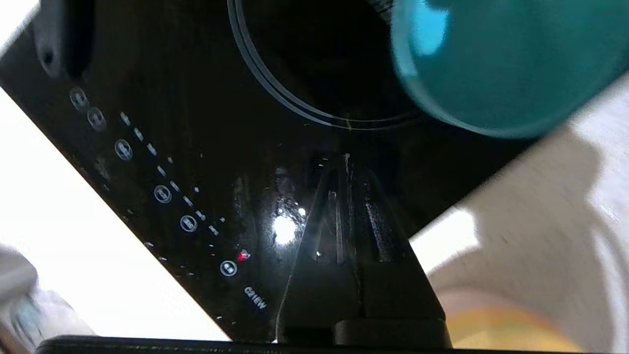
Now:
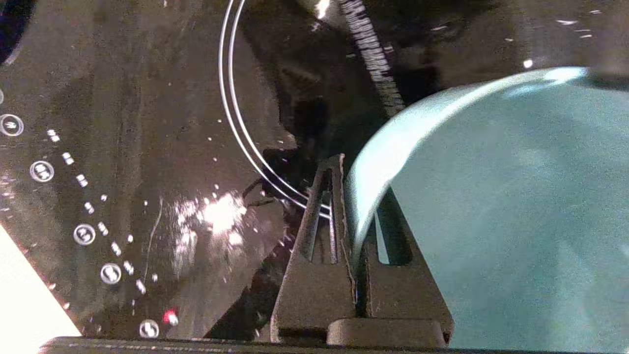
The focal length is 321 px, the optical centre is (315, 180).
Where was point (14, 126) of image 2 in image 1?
[97, 116]
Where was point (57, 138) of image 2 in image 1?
[127, 118]
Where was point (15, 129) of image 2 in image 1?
[98, 118]
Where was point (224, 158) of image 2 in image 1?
[257, 101]
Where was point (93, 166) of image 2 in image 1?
[157, 134]
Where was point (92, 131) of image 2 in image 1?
[151, 106]
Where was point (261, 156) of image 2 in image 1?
[287, 92]
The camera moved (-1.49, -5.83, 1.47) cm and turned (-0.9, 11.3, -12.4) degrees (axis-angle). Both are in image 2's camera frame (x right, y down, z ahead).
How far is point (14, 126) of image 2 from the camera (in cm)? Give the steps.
Same point in image 1: (97, 116)
Lens distortion: small
Without the rotation = (97, 116) rotated by (0.9, -11.3, 12.4) degrees = (12, 38)
Disparity in y = 38 - 126 = -88 px
Pixels from centre = 38 - 180 = -142 px
Depth = (focal length × move down - pixels from centre × move ahead) / disparity = (321 × (-5.83) - (-142) × 1.47) / (-88) = (-1871.43 - (-208.74)) / (-88) = -1662.69 / (-88) = 18.9 cm
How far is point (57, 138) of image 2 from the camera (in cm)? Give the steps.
Same point in image 1: (127, 118)
Lens distortion: small
Without the rotation = (127, 118) rotated by (0.9, -11.3, 12.4) degrees = (51, 51)
Disparity in y = 51 - 138 = -87 px
Pixels from centre = 51 - 180 = -129 px
Depth = (focal length × move down - pixels from centre × move ahead) / disparity = (321 × (-5.83) - (-129) × 1.47) / (-87) = (-1871.43 - (-189.63)) / (-87) = -1681.8 / (-87) = 19.3 cm
